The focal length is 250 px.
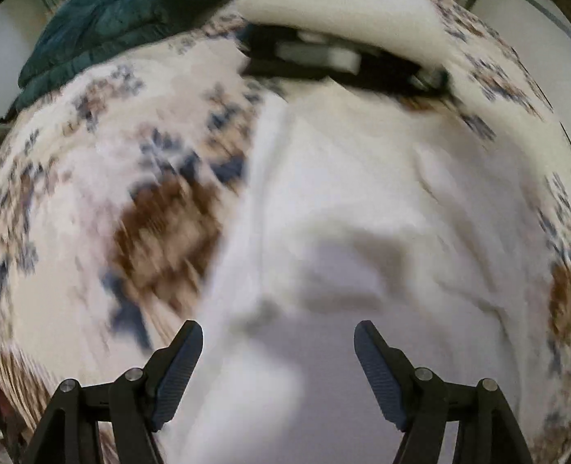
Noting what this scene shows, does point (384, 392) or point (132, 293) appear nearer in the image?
point (384, 392)

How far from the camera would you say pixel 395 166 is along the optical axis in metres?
0.264

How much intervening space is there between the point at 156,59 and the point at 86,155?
0.762 ft

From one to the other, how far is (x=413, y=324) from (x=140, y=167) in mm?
345

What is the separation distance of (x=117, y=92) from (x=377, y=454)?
0.624 meters

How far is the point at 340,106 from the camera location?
11.22 inches

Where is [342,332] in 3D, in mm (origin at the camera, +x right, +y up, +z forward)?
(51, -87, 201)

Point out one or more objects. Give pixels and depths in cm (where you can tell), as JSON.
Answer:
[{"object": "dark folded garment", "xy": [341, 69]}, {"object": "floral cover", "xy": [71, 208], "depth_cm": 24.6}]

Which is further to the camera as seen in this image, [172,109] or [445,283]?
[172,109]

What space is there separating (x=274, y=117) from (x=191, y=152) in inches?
4.13

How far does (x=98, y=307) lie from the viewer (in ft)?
0.673

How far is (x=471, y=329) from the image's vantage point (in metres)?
0.206

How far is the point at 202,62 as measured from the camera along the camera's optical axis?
32.5cm

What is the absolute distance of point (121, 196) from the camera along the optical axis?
24.7 centimetres

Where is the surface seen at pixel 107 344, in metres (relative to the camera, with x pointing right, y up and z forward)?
(-0.187, -0.114, 0.193)

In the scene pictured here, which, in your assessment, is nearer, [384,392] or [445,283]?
[384,392]

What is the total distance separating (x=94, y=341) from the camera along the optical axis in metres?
0.192

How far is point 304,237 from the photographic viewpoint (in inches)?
9.02
